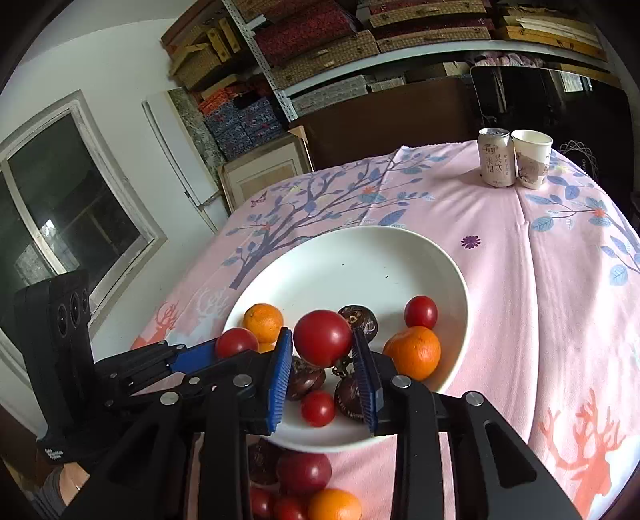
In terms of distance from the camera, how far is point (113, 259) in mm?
1009

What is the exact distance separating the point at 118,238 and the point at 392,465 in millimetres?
1553

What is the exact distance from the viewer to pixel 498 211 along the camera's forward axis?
274 millimetres

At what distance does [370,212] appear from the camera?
40.0cm

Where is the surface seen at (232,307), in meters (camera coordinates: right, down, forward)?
(-0.137, 0.052, 0.356)

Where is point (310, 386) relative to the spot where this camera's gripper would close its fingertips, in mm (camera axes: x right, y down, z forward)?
(-11, 57, 58)

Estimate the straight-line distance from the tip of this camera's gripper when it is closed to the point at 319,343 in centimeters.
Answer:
2.0

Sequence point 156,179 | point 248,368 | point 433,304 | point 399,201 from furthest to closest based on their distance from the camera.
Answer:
point 156,179
point 399,201
point 433,304
point 248,368

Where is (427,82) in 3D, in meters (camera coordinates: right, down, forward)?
(0.452, -0.815, 0.748)

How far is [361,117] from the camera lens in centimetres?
98.4

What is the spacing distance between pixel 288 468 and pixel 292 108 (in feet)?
4.585

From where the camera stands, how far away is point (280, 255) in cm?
40.6

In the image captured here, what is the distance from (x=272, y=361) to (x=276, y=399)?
18 millimetres

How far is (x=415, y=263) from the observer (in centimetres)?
25.1

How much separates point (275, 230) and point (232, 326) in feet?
0.851

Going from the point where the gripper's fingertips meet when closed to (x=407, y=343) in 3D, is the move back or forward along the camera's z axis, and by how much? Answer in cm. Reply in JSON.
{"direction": "forward", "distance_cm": 3.2}

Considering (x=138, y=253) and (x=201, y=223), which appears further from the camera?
(x=201, y=223)

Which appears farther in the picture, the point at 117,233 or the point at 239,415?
the point at 117,233

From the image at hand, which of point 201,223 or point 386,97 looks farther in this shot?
point 201,223

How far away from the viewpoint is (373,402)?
0.073 metres

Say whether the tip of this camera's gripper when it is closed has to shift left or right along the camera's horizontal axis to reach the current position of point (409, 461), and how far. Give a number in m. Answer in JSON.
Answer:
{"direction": "right", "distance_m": 0.020}

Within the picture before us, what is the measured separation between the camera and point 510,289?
192mm

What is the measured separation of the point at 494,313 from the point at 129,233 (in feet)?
5.187

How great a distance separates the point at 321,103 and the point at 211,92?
2.554 feet

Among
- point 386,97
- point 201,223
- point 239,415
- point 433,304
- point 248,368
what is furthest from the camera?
point 201,223

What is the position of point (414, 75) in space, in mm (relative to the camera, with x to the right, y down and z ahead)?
(441, -943, 833)

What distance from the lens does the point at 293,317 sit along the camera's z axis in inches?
11.22
